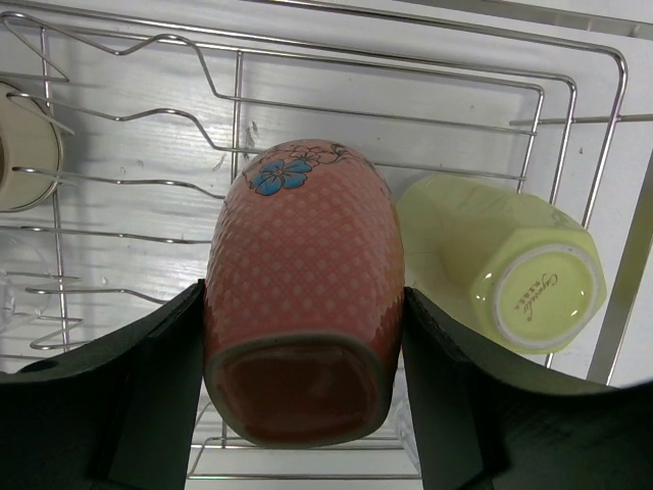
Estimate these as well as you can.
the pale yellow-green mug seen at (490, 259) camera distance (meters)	0.163
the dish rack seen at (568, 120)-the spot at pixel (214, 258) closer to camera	spot at pixel (214, 258)
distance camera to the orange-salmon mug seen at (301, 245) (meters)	0.117
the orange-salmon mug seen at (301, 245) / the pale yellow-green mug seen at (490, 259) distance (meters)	0.088
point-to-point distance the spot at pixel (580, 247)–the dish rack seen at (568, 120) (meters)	0.146
